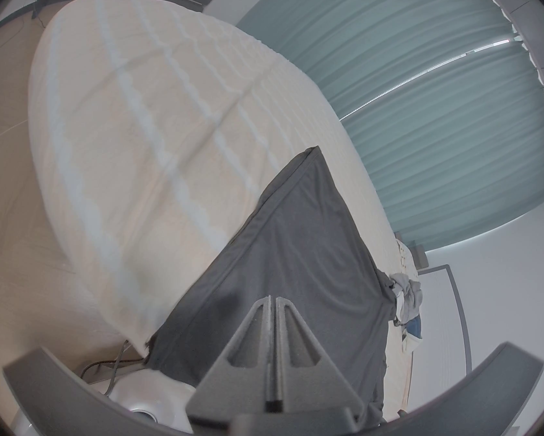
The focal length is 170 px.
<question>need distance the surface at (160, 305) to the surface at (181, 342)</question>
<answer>1.2 in</answer>
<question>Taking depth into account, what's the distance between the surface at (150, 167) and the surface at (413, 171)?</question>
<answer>74.1 in</answer>
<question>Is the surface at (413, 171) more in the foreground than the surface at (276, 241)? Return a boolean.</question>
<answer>false</answer>
